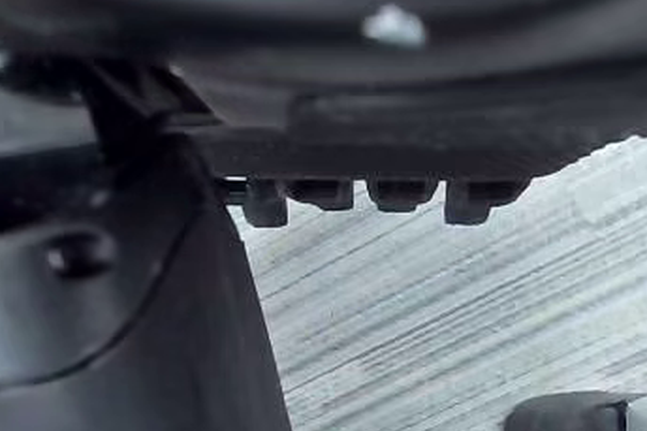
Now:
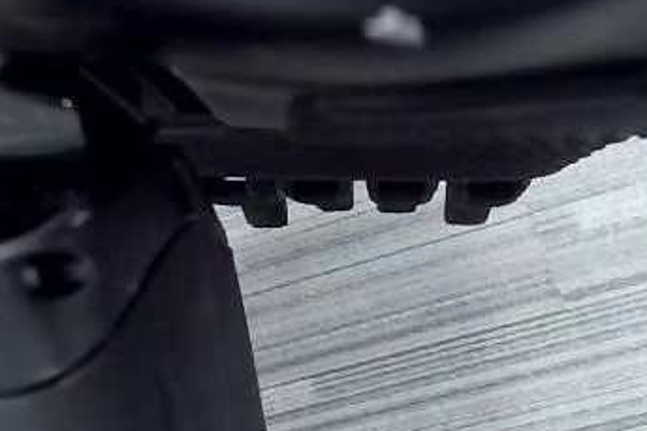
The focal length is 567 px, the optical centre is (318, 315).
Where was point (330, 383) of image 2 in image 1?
[377, 359]
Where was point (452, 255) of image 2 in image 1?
hidden
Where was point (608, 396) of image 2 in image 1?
out of view
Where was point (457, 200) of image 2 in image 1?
on the gripper
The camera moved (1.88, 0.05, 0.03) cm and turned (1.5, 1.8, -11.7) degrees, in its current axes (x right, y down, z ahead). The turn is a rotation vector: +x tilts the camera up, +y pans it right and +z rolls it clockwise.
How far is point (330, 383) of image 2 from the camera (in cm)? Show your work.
In image 1: (377, 359)
Lens distortion: small
With the camera's turn undone = (377, 359) rotated by (-1.5, -1.8, 11.7) degrees = (348, 383)
Shift in x = 348 − 330 = 18 px
Pixels from centre = 348 − 318 = 30 px
Depth = (focal length × move right − pixels from centre × move ahead) ÷ shift = (567 × 1.88 − 30 × 0.03) ÷ 18 = (1065.96 − 0.9) ÷ 18 = 1065.06 ÷ 18 = 59.2 cm
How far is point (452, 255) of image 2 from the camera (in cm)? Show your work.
In image 1: hidden, so can't triangulate
Estimated depth ≈ 61.1 cm
